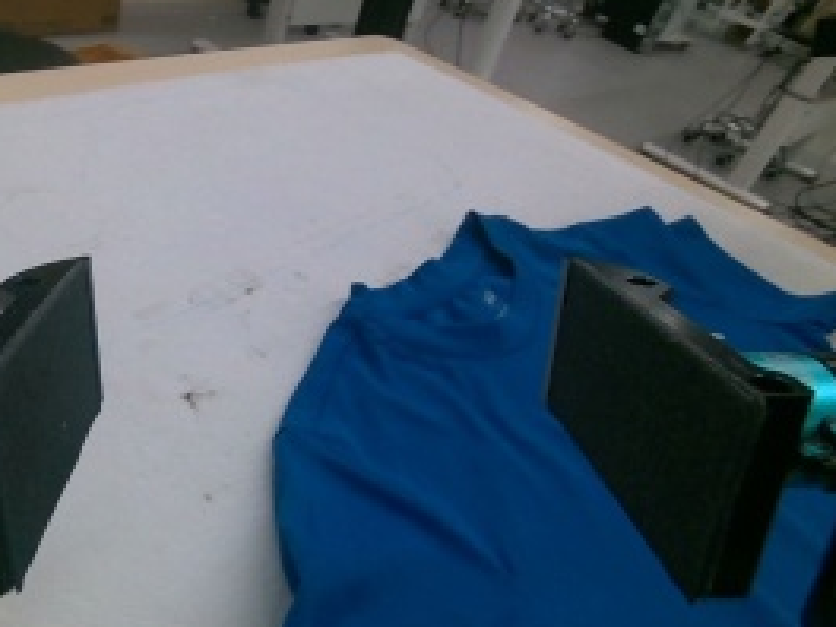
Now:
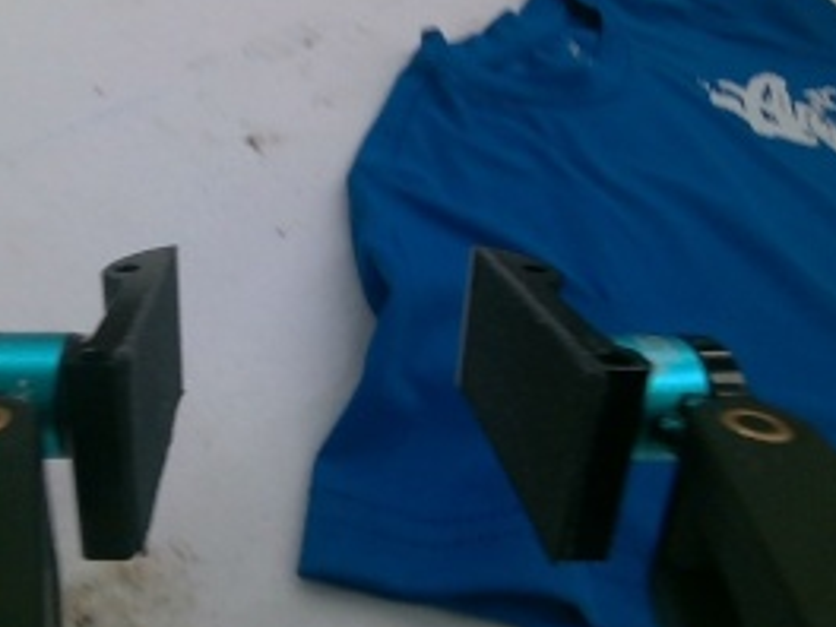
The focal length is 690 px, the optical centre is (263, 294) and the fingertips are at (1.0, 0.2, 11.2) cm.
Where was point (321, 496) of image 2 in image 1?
out of view
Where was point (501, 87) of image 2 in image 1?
[421, 339]
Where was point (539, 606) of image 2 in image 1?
out of view
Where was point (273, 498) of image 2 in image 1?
out of view
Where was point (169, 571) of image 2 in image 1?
out of view
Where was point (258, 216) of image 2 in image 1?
[188, 479]
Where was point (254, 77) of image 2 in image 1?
[197, 326]
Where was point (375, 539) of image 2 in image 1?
out of view
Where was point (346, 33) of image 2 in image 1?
[285, 279]
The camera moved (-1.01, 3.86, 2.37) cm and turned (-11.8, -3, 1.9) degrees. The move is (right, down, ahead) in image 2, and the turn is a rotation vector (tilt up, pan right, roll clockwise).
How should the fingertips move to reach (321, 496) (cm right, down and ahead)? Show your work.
Match in image 1: out of view, so can't triangulate
Depth ≈ 15.8 cm
Right of the camera = (x - centre x) × depth / focal length = (321 - 263) × 15.8 / 690 = 1.3 cm
Down from the camera = (y - centre y) × depth / focal length = (496 - 294) × 15.8 / 690 = 4.6 cm
From the fingertips = (right, down, depth) - fingertips = (1.3, 4.6, 15.8) - (1.0, 0.2, 11.2) = (0.3, 4.4, 4.6) cm
Would closing now pinch that exact spot? no
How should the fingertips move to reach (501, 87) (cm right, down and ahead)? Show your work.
Match in image 1: (421, 339)
Lens distortion: small
Corrected for the turn = (421, 339) rotated by (11.8, 3, -1.9) degrees = (460, 190)
Shift in y = 190 - 87 = 103 px
Pixels from centre = 190 - 294 = -104 px
Depth = (focal length × move down - pixels from centre × move ahead) / shift = (690 × 3.86 - (-104) × 2.37) / 103 = (2663.4 - (-246.48)) / 103 = 2909.88 / 103 = 28.3 cm
Right of the camera = (x - centre x) × depth / focal length = (501 - 263) × 28.3 / 690 = 9.8 cm
Down from the camera = (y - centre y) × depth / focal length = (87 - 294) × 28.3 / 690 = -8.5 cm
From the fingertips = (right, down, depth) - fingertips = (9.8, -8.5, 28.3) - (1.0, 0.2, 11.2) = (8.8, -8.7, 17.1) cm
Would closing now pinch that exact spot? no
